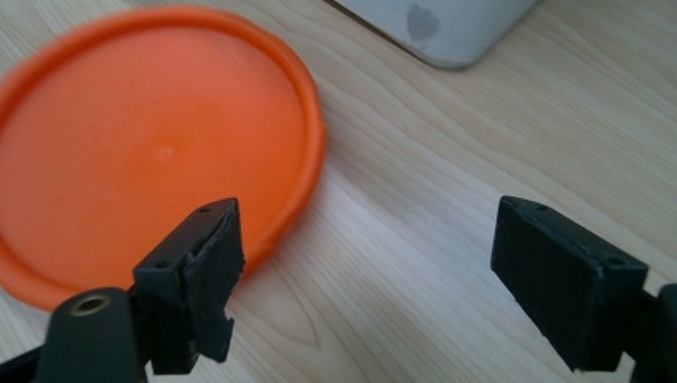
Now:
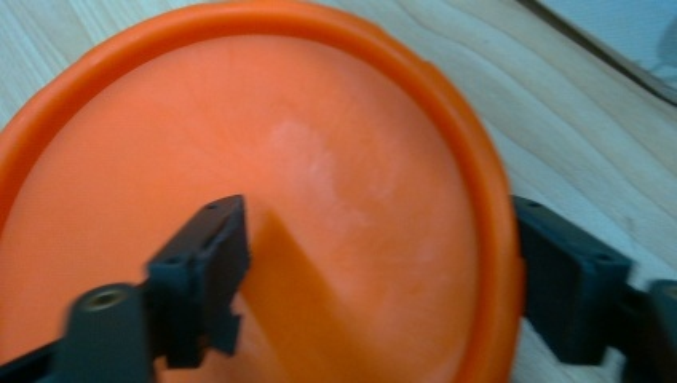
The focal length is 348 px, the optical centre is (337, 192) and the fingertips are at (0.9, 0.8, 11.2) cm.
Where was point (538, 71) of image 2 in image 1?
[357, 51]
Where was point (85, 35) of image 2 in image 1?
[47, 28]
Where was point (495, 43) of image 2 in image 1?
[332, 38]
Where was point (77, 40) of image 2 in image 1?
[40, 32]
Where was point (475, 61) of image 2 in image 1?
[320, 48]
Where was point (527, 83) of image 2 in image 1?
[350, 58]
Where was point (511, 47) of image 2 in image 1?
[342, 39]
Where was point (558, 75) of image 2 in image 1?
[368, 53]
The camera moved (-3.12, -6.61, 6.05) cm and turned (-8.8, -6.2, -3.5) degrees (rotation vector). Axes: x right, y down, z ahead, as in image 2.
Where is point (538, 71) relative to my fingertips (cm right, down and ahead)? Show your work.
Match in image 1: (357, 51)
Lens distortion: small
Corrected for the turn = (357, 51) rotated by (8.8, 6.2, 3.5) degrees = (410, -16)
Disparity in x = 410 - 538 = -128 px
Pixels from centre = 410 - 337 = 73 px
Depth = (focal length * move right - pixels from centre * move ahead) / disparity = (348 * (-3.12) - 73 * 6.05) / (-128) = (-1085.76 - 441.65) / (-128) = -1527.41 / (-128) = 11.9 cm
Right of the camera = (x - centre x) * depth / focal length = (538 - 337) * 11.9 / 348 = 6.9 cm
Down from the camera = (y - centre y) * depth / focal length = (71 - 192) * 11.9 / 348 = -4.1 cm
Offset = (right, down, depth) - fingertips = (6.9, -4.1, 11.9) - (0.9, 0.8, 11.2) = (6.0, -4.9, 0.7) cm
If I closed now, would that point be between the fingertips? no
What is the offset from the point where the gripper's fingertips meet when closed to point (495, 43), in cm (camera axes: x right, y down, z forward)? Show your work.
Match in image 1: (332, 38)
Lens distortion: small
Corrected for the turn = (332, 38) rotated by (8.8, 6.2, 3.5) degrees = (383, -31)
Disparity in x = 383 - 495 = -112 px
Pixels from centre = 383 - 337 = 46 px
Depth = (focal length * move right - pixels from centre * move ahead) / disparity = (348 * (-3.12) - 46 * 6.05) / (-112) = (-1085.76 - 278.3) / (-112) = -1364.06 / (-112) = 12.2 cm
Right of the camera = (x - centre x) * depth / focal length = (495 - 337) * 12.2 / 348 = 5.5 cm
Down from the camera = (y - centre y) * depth / focal length = (43 - 192) * 12.2 / 348 = -5.2 cm
Offset = (right, down, depth) - fingertips = (5.5, -5.2, 12.2) - (0.9, 0.8, 11.2) = (4.6, -6.0, 1.0) cm
If I closed now, would that point be between the fingertips? no
